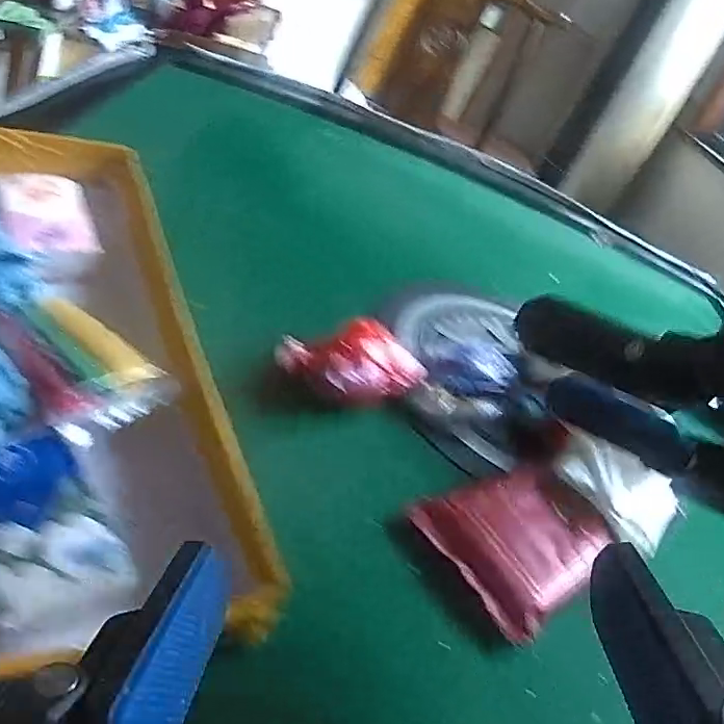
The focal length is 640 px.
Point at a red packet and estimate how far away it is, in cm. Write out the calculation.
Pixel: (348, 356)
Endpoints: (294, 382), (407, 350)
Size in pixels = sqrt((407 - 294)**2 + (382 - 350)**2) = 117 px
Physical size ~ 6.3 cm
Depth = focal length * physical size / size in pixels = 640 * 6.3 / 117 = 34.5 cm
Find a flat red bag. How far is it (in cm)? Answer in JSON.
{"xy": [510, 543], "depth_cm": 28.4}
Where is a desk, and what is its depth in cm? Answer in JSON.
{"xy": [416, 720], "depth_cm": 22.8}
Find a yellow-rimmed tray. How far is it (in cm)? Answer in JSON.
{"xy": [139, 312], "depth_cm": 28.6}
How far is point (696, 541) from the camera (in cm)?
39.1
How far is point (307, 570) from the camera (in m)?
0.26
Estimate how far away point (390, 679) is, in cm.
23.8
